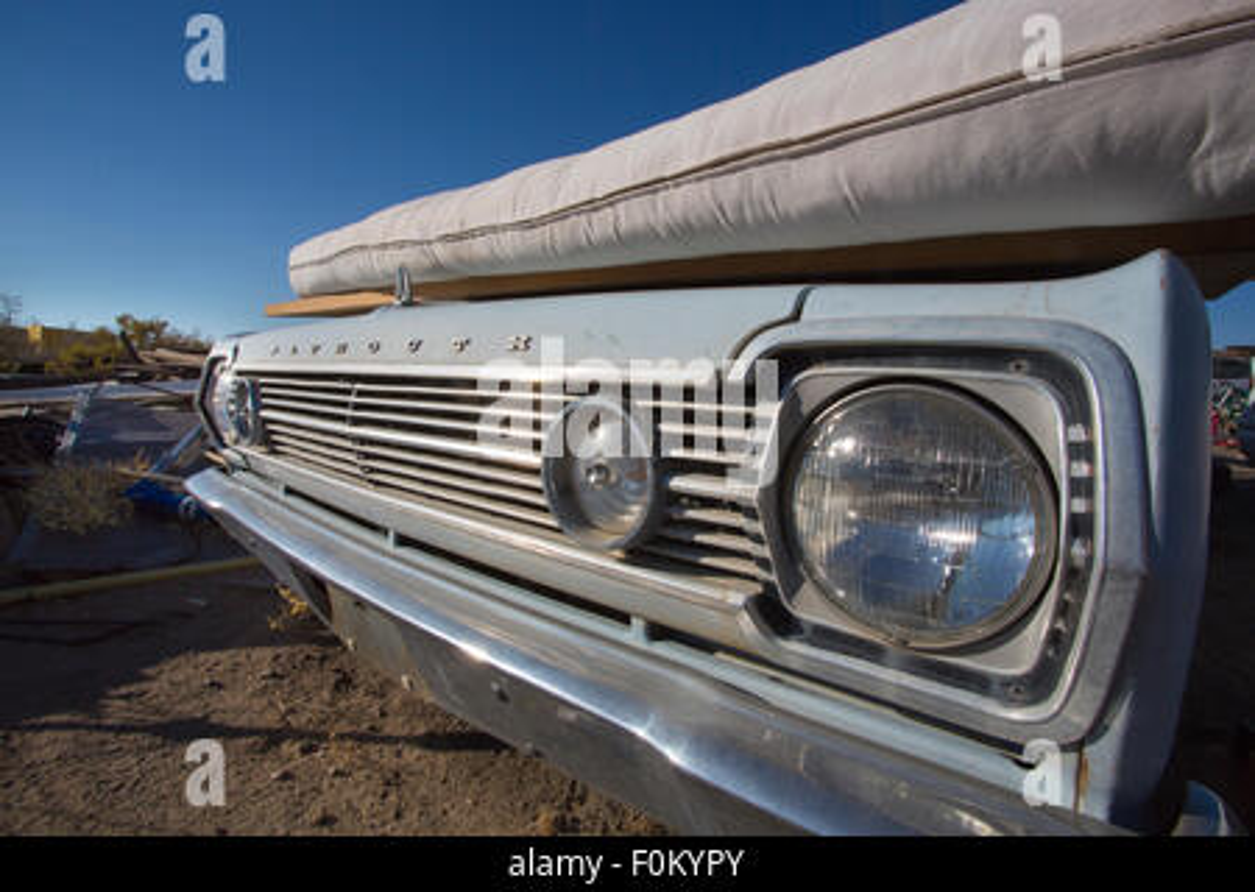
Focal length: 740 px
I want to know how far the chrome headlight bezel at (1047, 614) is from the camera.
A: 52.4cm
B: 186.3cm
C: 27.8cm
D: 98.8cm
A: 52.4cm
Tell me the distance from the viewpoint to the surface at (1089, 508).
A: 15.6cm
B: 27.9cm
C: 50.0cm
C: 50.0cm
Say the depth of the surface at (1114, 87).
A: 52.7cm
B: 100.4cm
A: 52.7cm
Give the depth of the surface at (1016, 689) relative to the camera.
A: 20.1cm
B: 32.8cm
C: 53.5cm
C: 53.5cm
